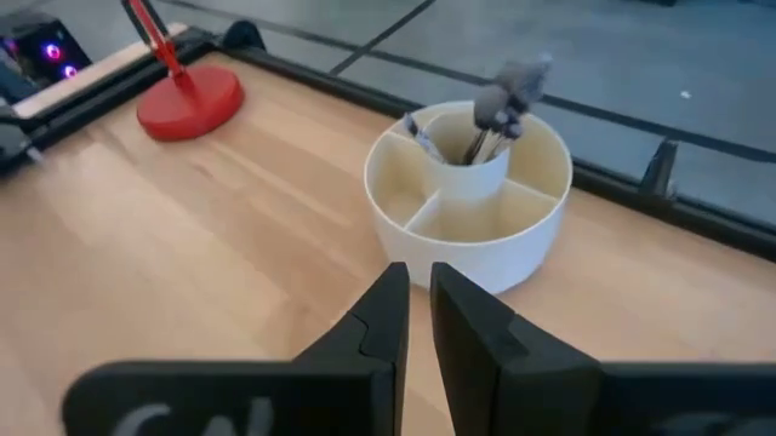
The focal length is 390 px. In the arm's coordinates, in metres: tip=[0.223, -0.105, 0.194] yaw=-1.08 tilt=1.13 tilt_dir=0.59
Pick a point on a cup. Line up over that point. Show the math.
Cup: at (467, 194)
Going straight down, the gripper lands: below the picture
Gap right in the picture ≈ 0.024 m
Gap up in the picture ≈ 0.131 m
Picture right, in the arm's axes = (cos(yaw), sin(yaw)) = (cos(-1.08), sin(-1.08)) = (0.471, -0.882)
Picture up, in the arm's axes = (-sin(yaw), cos(yaw)) = (0.882, 0.471)
Move = gap right × picture right + gap up × picture up = 0.024 × (0.471, -0.882) + 0.131 × (0.882, 0.471) = (0.127, 0.041) m
Goal = tip + move = (0.223, -0.105) + (0.127, 0.041) = (0.350, -0.064) m
Distance to move = √(0.127² + 0.041²) = 0.133 m
Lined up before the move (within 0.02 m)? 0.133 ≥ 0.02, so no
